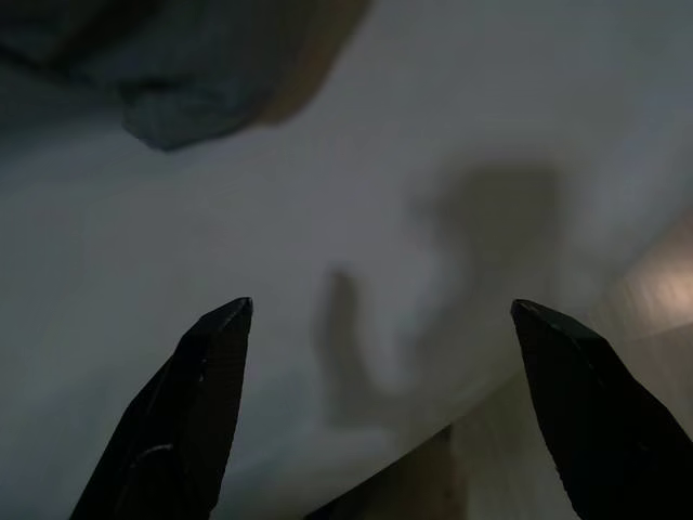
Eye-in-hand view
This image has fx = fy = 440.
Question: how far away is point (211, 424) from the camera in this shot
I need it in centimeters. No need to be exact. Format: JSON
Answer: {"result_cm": 8}

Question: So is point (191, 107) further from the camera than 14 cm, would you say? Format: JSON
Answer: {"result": true}

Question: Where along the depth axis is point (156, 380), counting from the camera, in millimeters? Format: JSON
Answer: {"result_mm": 77}

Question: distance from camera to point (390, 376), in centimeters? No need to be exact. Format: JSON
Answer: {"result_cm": 20}

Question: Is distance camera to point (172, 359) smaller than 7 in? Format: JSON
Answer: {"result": true}

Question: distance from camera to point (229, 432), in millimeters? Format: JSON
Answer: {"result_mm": 88}

